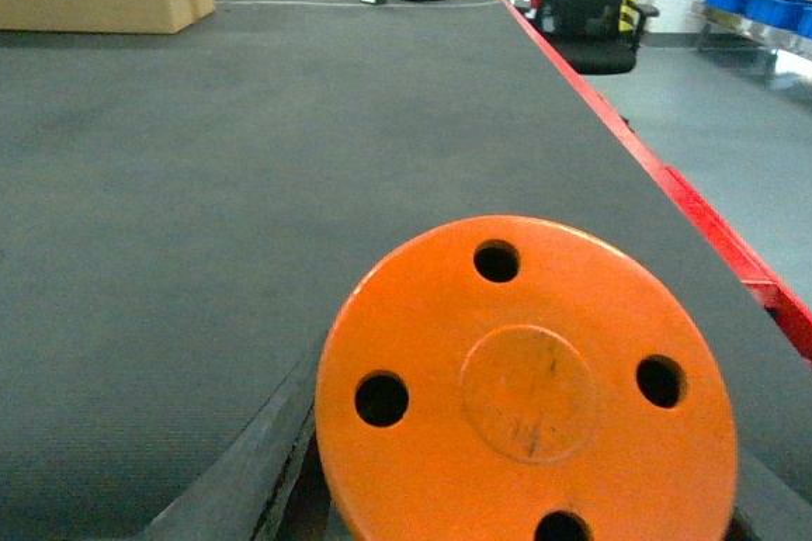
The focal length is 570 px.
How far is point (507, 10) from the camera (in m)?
1.450
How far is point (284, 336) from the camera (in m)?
0.414
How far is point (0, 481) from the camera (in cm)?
33.2
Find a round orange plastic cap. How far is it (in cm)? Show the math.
Position in the image: (520, 389)
Endpoints: (318, 378), (721, 378)
Apparent size = 721 - 318 = 403 px
True size ≈ 4.7 cm
Depth = focal length · true size / apparent size = 570 · 4.7 / 403 = 6.6 cm
